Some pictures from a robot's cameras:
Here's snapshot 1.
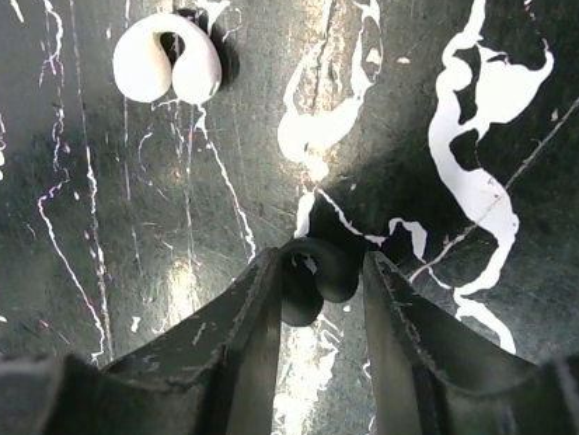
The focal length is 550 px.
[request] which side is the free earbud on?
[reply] left
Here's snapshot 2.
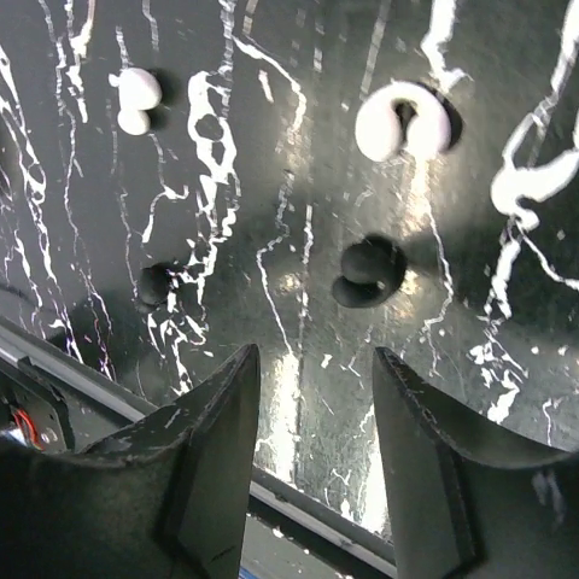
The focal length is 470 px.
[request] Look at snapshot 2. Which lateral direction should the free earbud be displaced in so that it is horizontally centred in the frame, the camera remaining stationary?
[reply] left
